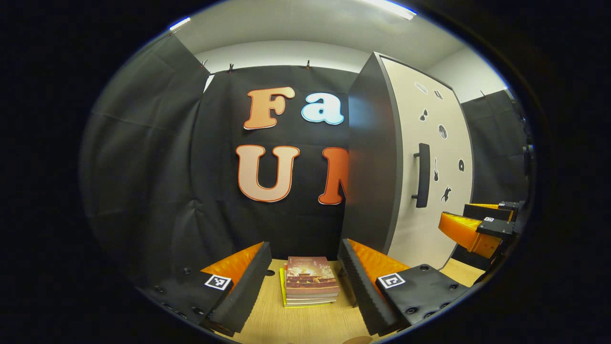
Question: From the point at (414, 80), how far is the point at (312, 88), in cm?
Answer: Roughly 63.3 centimeters.

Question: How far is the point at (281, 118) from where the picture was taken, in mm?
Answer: Roughly 765 millimeters.

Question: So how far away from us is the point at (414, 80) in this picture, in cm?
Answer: Roughly 28.0 centimeters.

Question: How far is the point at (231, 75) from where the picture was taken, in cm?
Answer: Roughly 76.6 centimeters.

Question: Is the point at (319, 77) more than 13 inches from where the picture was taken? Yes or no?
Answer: Yes.

